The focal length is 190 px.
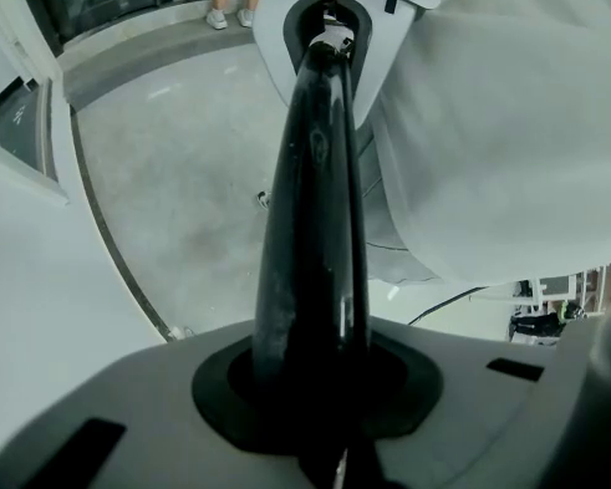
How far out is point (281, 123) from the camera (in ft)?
3.486

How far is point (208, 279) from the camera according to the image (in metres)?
0.868

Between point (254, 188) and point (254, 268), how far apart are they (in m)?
0.429

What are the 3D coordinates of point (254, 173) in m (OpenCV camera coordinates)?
(-0.289, -0.394, 0.983)

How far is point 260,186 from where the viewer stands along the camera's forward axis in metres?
0.991

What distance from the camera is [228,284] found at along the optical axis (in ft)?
2.953

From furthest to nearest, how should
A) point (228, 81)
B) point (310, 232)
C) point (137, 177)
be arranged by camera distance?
point (228, 81)
point (137, 177)
point (310, 232)

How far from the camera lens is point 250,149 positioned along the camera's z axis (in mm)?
982

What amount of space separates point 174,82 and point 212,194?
880 mm

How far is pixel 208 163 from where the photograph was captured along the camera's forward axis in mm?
894

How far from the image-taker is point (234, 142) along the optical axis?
37.44 inches

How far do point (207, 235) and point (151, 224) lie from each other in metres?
0.295

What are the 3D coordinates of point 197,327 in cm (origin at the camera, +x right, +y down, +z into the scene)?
(-52.5, 41.9, 82.7)

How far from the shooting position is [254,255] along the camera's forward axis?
95.5 centimetres

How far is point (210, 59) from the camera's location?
2.944ft

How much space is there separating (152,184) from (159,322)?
685 mm

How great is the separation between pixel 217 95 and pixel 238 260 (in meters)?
1.059

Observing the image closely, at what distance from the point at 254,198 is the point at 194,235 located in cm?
36.4

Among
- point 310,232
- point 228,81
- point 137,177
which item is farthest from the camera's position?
point 228,81

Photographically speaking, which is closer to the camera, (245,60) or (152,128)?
(152,128)

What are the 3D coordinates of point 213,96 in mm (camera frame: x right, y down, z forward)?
(-603, -929, 910)

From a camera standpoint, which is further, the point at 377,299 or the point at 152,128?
the point at 377,299

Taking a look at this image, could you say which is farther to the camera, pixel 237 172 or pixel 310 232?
pixel 237 172
